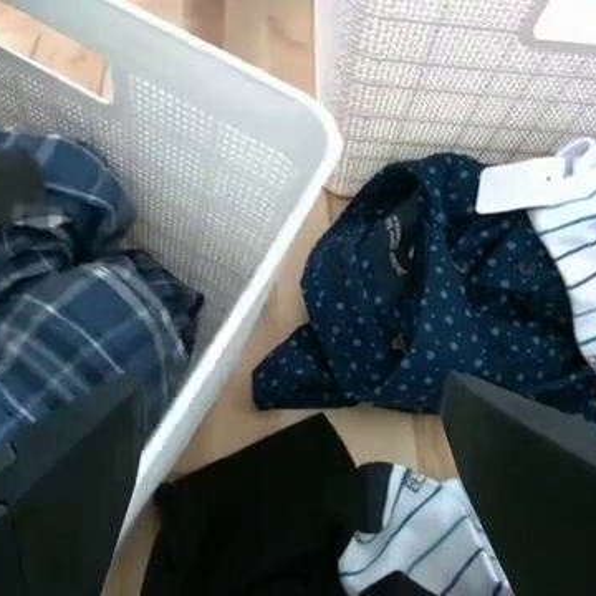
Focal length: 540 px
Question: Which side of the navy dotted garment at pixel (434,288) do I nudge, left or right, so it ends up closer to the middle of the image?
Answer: right

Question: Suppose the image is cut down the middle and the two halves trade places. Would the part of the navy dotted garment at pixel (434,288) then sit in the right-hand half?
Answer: no

